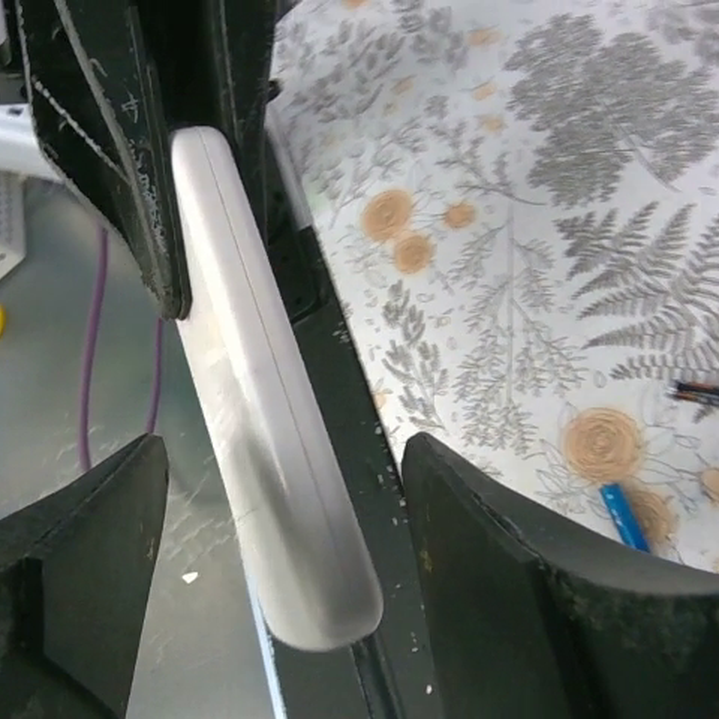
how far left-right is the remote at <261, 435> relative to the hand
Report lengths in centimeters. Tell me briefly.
Roughly 0.5 centimeters left for the remote at <261, 435>.
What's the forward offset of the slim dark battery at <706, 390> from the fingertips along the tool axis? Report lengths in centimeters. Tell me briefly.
Approximately 11.1 centimeters.
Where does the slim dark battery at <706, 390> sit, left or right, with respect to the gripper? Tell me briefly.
That's right.
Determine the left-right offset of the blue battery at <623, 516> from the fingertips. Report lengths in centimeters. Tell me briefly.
16.8 centimeters right, roughly.
